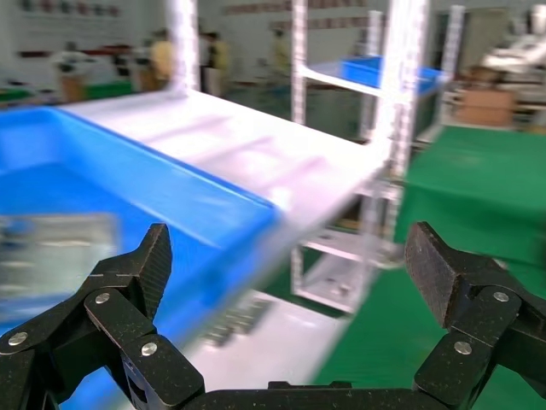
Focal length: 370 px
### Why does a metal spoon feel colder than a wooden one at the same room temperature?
Metal conducts heat away from your hand faster than wood does.

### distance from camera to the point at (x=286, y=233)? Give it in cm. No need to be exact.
Roughly 41cm.

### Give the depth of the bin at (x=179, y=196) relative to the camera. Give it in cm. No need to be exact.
Roughly 37cm.

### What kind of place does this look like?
A workshop or factory-like indoor space

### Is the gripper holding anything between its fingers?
No, nothing is between them.

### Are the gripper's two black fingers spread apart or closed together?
The two black fingers are spread wide apart.

